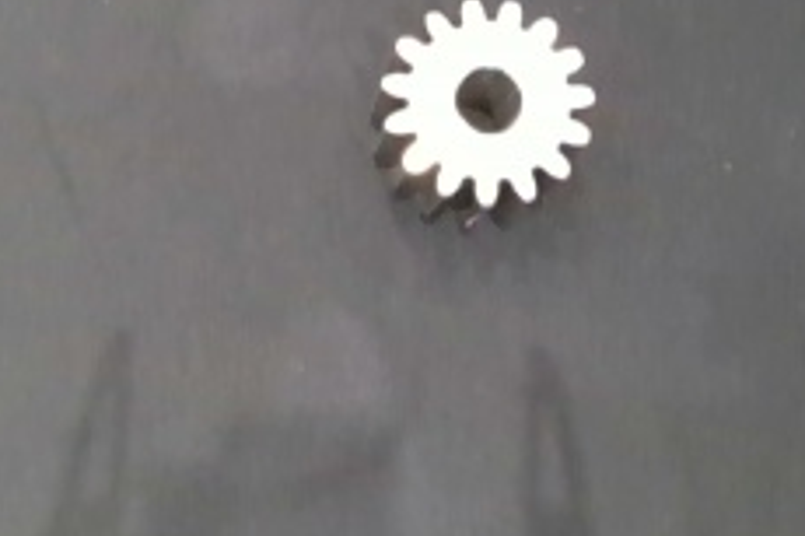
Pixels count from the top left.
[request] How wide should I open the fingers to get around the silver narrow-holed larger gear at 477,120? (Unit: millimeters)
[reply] 46 mm wide.
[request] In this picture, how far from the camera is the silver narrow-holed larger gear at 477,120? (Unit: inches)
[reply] Looks like 11.2 in.
